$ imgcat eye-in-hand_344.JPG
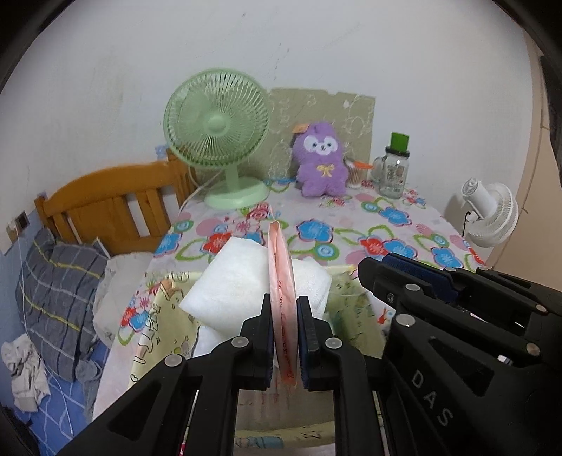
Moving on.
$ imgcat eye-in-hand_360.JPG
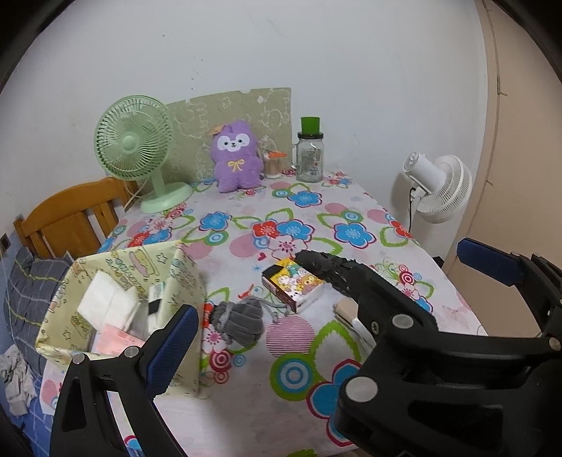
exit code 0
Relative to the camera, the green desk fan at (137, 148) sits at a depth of thirty-seven centimetres.
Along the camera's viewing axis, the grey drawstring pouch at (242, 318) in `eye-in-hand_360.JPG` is twenty-three centimetres out.
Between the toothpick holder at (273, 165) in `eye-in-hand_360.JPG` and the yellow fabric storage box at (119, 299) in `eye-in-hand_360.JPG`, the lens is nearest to the yellow fabric storage box.
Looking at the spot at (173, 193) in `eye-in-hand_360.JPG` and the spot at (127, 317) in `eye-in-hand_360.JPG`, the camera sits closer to the spot at (127, 317) in `eye-in-hand_360.JPG`.
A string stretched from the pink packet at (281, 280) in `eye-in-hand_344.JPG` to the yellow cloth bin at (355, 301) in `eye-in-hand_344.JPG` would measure eleven centimetres.
